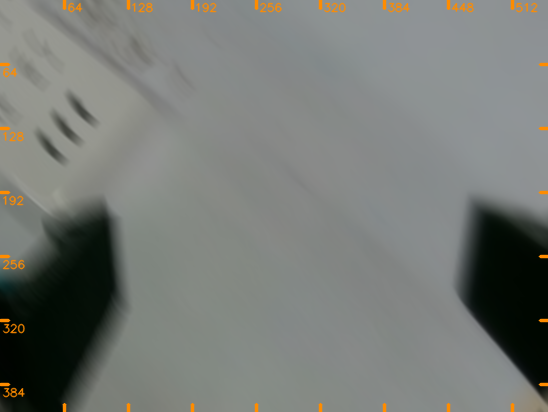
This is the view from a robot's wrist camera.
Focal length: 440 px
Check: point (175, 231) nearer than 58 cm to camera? Yep.
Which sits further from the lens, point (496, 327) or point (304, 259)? Point (304, 259).
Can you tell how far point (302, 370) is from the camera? Approx. 26.3 cm.
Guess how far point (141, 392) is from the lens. Approx. 26.2 cm.
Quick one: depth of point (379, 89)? Approx. 27.6 cm.
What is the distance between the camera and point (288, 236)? Approx. 26.9 cm.
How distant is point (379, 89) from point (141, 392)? Approx. 23.4 cm.
